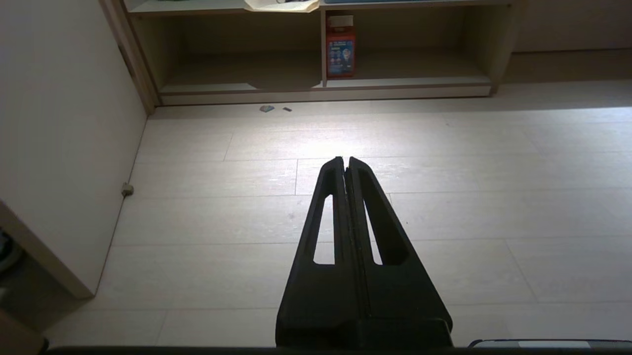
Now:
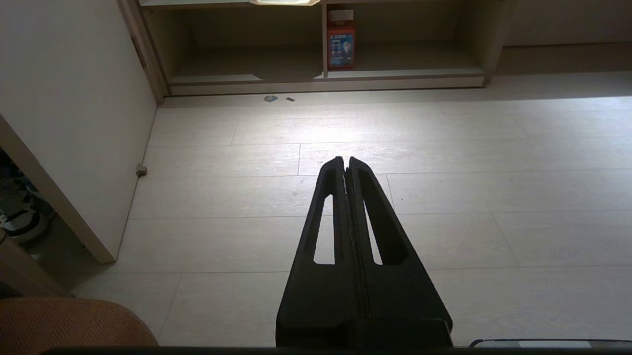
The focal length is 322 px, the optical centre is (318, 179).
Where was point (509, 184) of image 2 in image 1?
[521, 205]
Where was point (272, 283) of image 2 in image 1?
[266, 321]
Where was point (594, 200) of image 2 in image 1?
[614, 224]
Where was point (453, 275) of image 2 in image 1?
[465, 312]
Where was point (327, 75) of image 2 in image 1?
[326, 83]
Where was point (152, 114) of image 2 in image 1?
[142, 125]
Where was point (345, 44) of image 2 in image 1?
[345, 51]
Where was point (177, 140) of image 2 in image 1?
[167, 155]
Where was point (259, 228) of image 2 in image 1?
[253, 256]
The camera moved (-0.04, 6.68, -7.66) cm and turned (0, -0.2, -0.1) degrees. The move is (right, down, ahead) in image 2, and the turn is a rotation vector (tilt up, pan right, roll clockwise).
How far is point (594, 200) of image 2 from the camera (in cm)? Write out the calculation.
In image 1: (614, 224)
Lens distortion: small
Without the rotation = (614, 224) rotated by (0, 0.2, 0.1) degrees = (616, 225)
Disparity in y = 225 - 200 = 25 px
Pixels from centre = 225 - 179 = 46 px
Depth = (focal length * move down - pixels from centre * move ahead) / disparity = (322 * 6.68 - 46 * (-7.66)) / 25 = (2150.96 - (-352.36)) / 25 = 2503.32 / 25 = 100.1 cm
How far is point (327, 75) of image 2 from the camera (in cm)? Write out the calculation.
In image 1: (326, 83)
Lens distortion: small
Without the rotation = (326, 83) rotated by (0, 0.2, 0.1) degrees = (327, 83)
Disparity in y = 83 - 75 = 8 px, too small to triangulate
Depth by eye: about 157.4 cm
